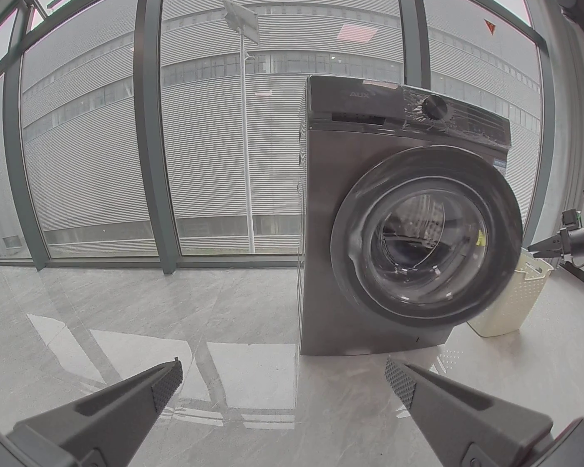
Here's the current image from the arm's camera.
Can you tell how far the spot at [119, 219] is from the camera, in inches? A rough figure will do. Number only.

48

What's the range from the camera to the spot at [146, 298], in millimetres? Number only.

974

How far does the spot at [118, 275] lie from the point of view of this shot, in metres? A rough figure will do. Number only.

1.18

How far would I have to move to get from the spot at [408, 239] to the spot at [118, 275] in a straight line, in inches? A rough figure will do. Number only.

64

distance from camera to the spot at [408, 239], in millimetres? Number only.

550

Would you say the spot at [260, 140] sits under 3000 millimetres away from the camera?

yes

